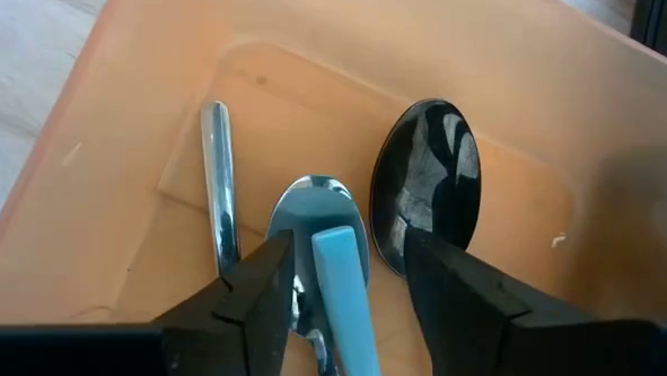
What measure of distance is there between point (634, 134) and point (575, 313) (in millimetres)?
170

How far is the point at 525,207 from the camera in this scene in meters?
0.17

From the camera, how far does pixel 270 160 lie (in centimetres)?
14.2

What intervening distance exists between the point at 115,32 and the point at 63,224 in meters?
0.07

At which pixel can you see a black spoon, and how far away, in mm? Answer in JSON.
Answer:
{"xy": [428, 194], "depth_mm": 135}

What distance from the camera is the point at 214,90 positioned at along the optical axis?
0.14 m

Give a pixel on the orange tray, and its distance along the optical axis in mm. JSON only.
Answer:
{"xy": [133, 132], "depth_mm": 130}

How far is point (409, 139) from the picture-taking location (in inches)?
5.23

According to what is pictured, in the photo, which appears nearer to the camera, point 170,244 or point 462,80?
point 170,244

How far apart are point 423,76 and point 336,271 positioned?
0.09m

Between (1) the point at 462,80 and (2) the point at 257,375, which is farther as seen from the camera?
(1) the point at 462,80

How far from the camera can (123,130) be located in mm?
129

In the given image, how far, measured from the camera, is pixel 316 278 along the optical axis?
127mm

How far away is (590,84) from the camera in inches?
7.23

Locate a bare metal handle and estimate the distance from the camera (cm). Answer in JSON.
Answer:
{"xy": [220, 178], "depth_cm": 13.2}

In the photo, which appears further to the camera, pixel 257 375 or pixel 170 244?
pixel 170 244

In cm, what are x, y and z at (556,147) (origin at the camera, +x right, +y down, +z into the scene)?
(10.5, -1.9, 17.6)

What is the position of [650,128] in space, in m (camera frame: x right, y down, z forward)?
(0.157, -0.030, 0.186)

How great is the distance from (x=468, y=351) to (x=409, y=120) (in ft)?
0.27

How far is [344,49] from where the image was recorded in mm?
153
